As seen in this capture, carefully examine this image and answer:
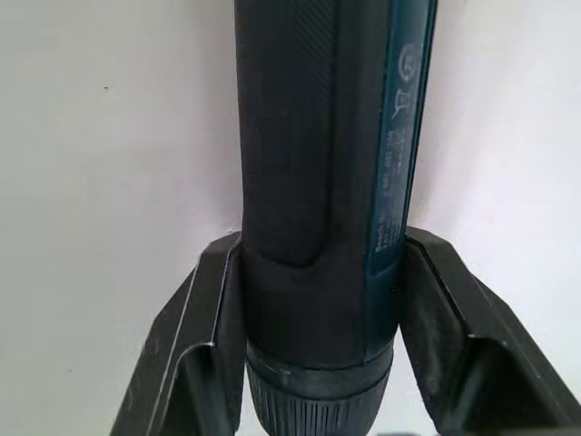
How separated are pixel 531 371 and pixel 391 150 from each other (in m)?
0.042

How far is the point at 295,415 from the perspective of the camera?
0.276 feet

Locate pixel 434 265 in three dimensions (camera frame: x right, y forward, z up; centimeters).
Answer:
(2.8, 6.9, -1.0)

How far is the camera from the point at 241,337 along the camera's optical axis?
7.9 centimetres

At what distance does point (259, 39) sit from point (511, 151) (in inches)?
3.10

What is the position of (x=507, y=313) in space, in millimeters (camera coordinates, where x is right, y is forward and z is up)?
(38, 62, -17)

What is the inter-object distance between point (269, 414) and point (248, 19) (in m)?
0.090

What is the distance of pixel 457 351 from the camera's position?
6.0cm

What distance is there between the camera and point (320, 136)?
0.061 m

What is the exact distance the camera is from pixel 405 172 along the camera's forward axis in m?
0.067

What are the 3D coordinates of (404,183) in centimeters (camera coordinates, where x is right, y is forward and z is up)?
(2.2, 6.8, 0.6)

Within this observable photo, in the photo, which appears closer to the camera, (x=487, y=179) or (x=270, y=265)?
(x=270, y=265)

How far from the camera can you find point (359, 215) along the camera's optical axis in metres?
0.065

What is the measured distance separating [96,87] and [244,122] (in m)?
0.042

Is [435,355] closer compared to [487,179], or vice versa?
[435,355]

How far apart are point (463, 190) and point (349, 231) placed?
0.057m

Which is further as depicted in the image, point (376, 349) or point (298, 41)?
point (376, 349)

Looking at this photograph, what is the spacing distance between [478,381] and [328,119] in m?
0.052

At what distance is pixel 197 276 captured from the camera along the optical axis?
0.071 m

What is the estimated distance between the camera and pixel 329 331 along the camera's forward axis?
0.075 metres

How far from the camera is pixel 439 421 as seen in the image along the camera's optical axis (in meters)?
0.070
